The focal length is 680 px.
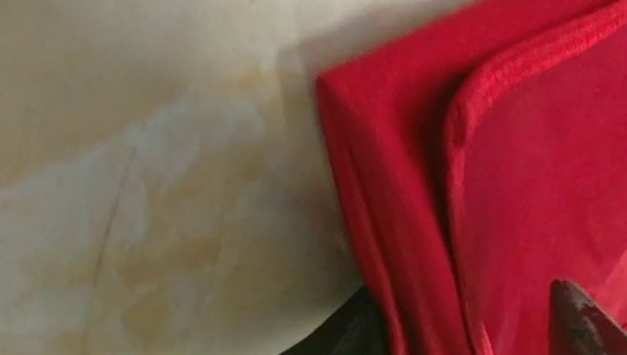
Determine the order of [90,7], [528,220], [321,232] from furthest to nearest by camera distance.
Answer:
[528,220] > [321,232] > [90,7]

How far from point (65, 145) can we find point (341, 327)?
0.05 m

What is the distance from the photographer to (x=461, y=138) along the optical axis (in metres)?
0.12

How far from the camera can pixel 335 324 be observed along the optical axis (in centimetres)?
11.7

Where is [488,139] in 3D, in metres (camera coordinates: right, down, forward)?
(0.034, -0.008, 0.131)

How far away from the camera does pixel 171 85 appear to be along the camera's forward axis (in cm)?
9.1

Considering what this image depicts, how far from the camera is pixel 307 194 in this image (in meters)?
0.12

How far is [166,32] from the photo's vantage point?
8.6 cm

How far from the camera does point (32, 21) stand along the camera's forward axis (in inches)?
3.02

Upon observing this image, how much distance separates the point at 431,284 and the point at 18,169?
0.239ft

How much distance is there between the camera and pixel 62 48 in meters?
0.08

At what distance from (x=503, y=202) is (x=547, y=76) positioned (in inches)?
1.21

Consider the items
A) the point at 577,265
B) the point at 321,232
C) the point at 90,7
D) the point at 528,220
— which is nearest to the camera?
the point at 90,7

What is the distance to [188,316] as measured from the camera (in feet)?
0.38

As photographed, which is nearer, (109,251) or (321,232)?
(109,251)

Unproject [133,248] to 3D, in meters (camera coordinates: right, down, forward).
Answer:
(-0.024, 0.010, 0.101)

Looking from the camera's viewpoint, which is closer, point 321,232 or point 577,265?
point 321,232

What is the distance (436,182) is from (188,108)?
0.05 meters

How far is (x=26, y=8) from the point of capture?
0.249 ft

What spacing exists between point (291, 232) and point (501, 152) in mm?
48

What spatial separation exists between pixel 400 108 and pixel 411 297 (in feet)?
0.13

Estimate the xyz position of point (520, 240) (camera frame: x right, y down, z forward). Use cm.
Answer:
(5.2, 1.6, 16.4)

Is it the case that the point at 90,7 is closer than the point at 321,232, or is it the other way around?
the point at 90,7
